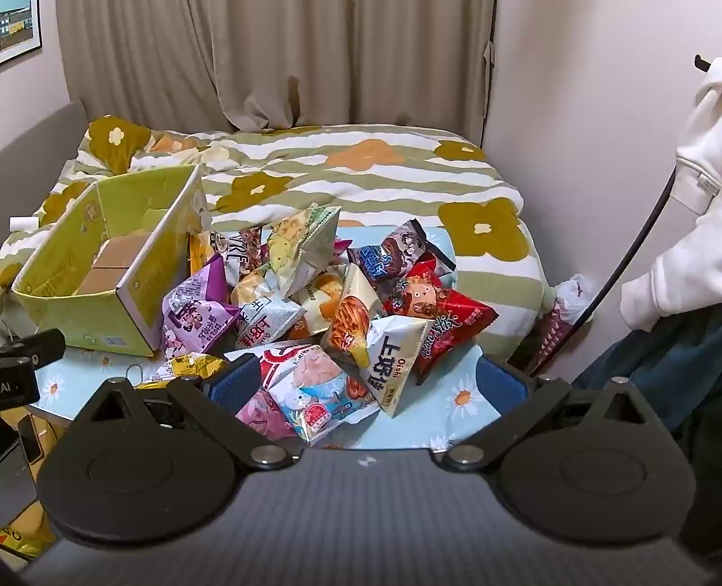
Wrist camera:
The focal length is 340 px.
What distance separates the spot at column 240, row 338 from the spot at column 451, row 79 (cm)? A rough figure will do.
147 centimeters
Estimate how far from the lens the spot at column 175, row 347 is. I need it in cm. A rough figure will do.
35 centimeters
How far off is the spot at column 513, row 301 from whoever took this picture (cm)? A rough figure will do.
73 centimeters
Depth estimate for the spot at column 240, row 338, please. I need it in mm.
369 millimeters
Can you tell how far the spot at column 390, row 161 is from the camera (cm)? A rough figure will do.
111 centimeters
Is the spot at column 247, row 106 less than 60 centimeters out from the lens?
No
